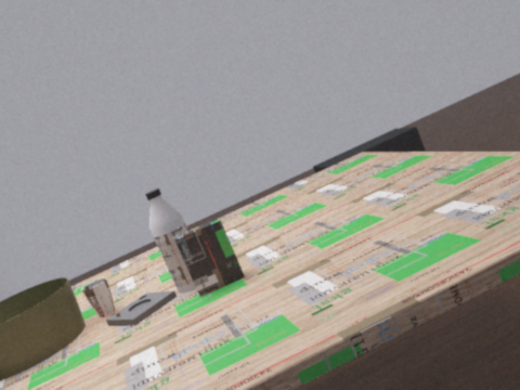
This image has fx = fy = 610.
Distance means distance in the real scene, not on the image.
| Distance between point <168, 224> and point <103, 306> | 243 millimeters |
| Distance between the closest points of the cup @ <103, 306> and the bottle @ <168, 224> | 147 millimeters |
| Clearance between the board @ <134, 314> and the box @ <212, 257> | 60 millimeters |
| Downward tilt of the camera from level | 10° |
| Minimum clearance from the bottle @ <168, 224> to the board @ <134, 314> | 13 millimeters |
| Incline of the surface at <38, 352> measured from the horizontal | 84° |
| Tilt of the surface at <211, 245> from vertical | 0° |
